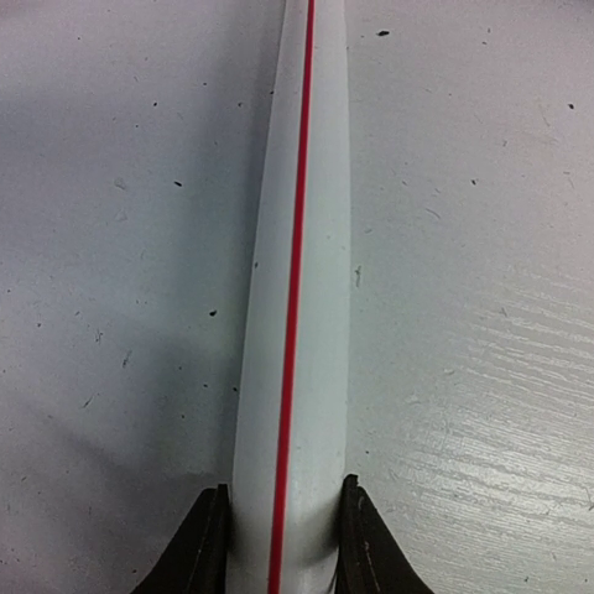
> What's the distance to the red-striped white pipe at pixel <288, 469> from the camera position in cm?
9.0
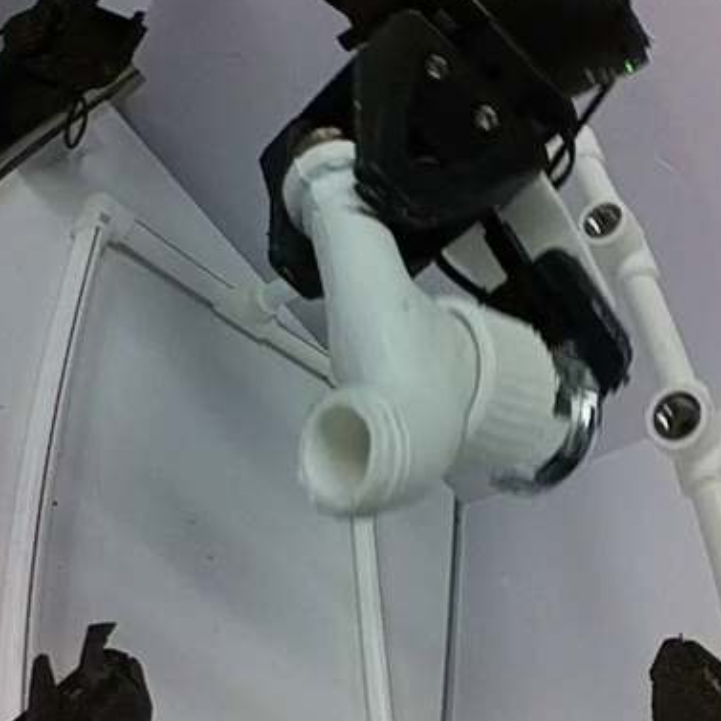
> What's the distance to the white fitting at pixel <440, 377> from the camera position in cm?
12.8
